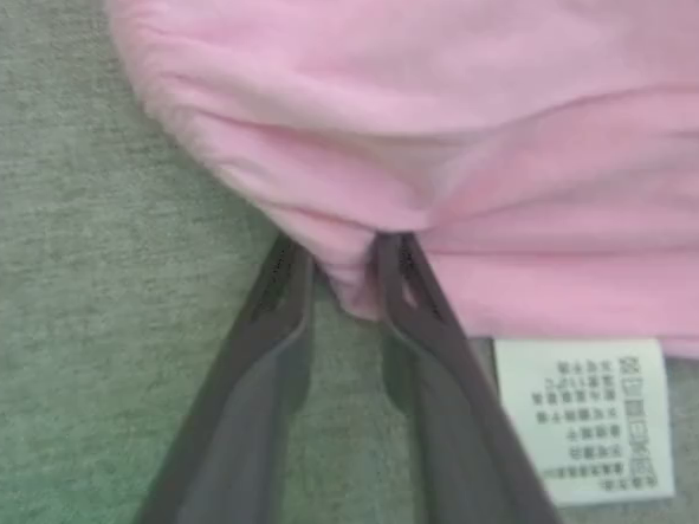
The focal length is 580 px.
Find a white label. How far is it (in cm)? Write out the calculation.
Location: (587, 418)
Edge pixels: (578, 341), (589, 505)
Size in pixels = sqrt((589 - 578)**2 + (505 - 341)**2) = 164 px
True size ~ 2.6 cm
Distance = focal length * true size / size in pixels = 580 * 2.6 / 164 = 9.2 cm
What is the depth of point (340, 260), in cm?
9.2
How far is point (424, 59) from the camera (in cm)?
9.2
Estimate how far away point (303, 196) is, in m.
0.091
